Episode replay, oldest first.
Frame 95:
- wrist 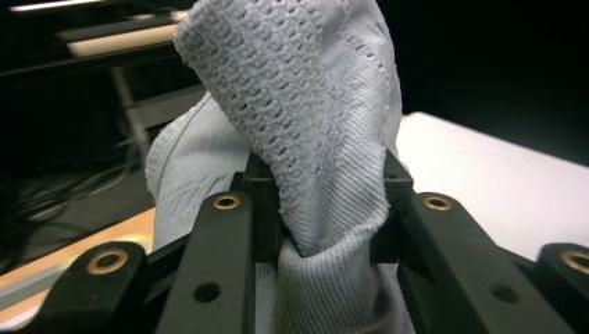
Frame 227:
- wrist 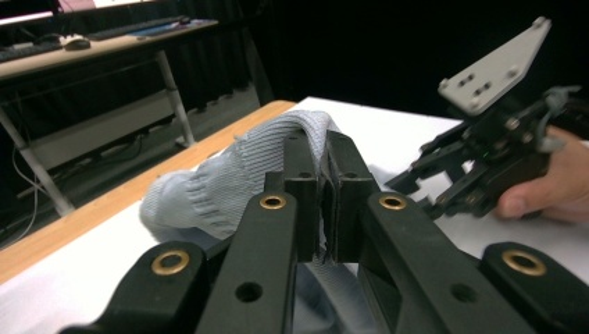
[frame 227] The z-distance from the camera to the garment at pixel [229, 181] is 14.1 cm.
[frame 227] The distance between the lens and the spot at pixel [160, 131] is 221.3 cm.
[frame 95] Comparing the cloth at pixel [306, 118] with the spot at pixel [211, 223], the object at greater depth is the cloth at pixel [306, 118].
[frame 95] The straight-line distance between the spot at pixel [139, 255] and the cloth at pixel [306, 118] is 5.8 cm.
